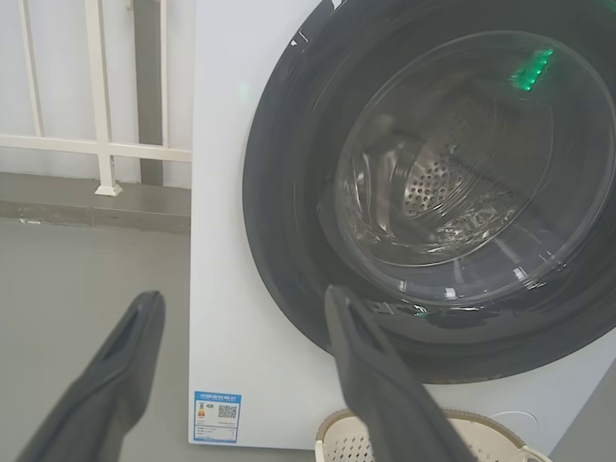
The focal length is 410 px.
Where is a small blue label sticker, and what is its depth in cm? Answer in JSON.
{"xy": [218, 406], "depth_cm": 56.2}
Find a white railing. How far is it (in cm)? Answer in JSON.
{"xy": [100, 145], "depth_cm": 118.8}
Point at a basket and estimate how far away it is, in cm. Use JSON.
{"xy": [498, 448], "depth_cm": 54.2}
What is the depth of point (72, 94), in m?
1.163
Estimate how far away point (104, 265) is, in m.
1.061
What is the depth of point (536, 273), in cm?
47.7
